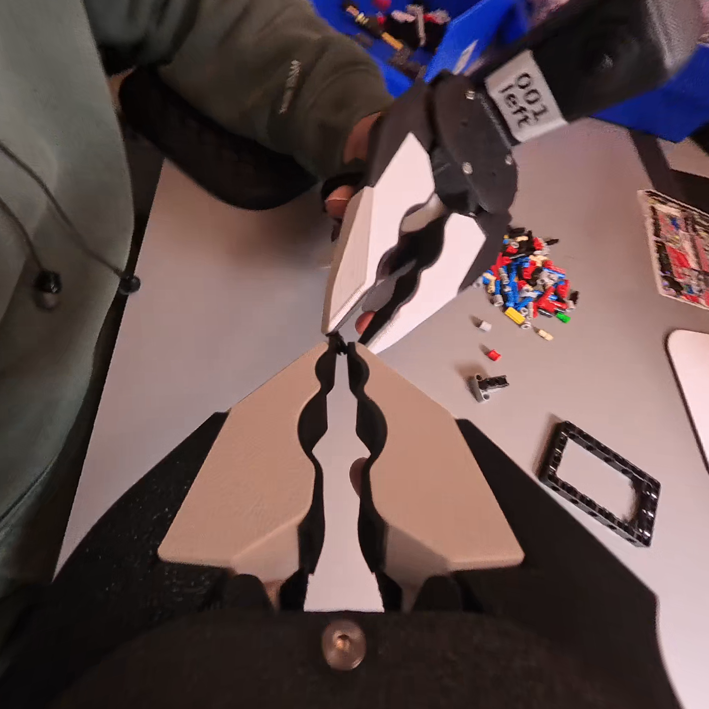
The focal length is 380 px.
### Looking at this photo, is the surface at (702, 485) or the surface at (449, 102) farther from where the picture was taken?
The surface at (702, 485)

### What is the depth value of the surface at (252, 557)?
6.2 cm

### What's the depth to the pale grey bench at pixel (207, 299)?
28.0 cm

### Which one is farther, camera-wise: the surface at (556, 359) or the surface at (108, 353)?
The surface at (556, 359)

### From this vantage point, how far off is the surface at (256, 243)?
31.4 cm

